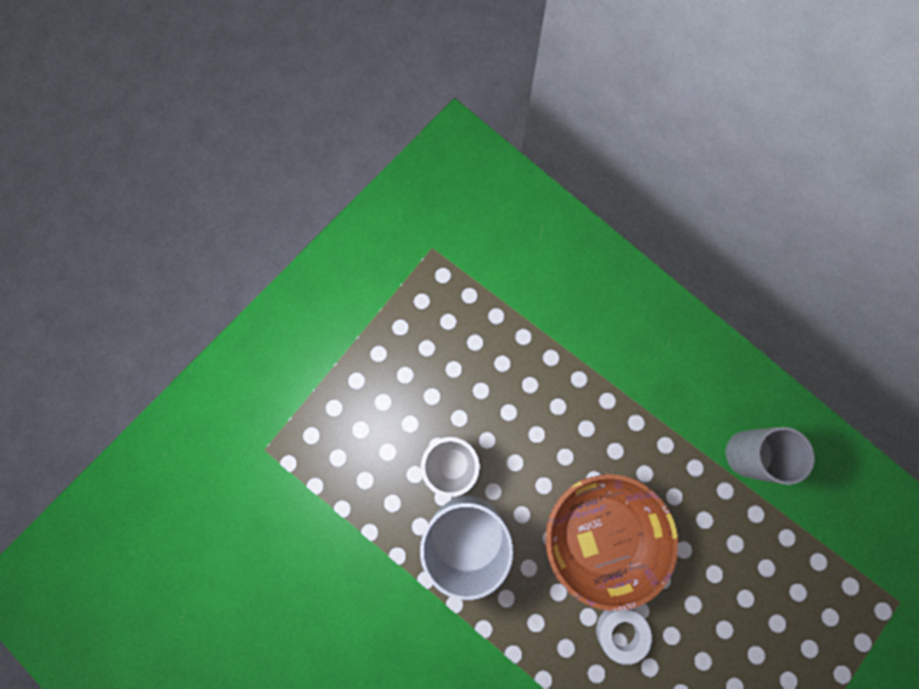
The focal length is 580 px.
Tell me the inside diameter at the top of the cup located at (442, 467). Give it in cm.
about 5.5 cm
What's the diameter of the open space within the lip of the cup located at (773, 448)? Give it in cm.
about 5.5 cm
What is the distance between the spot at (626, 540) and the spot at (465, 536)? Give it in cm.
about 19.0 cm
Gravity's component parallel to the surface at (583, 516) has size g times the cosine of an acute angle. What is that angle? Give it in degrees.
about 89°
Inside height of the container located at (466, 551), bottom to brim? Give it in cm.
about 10.9 cm
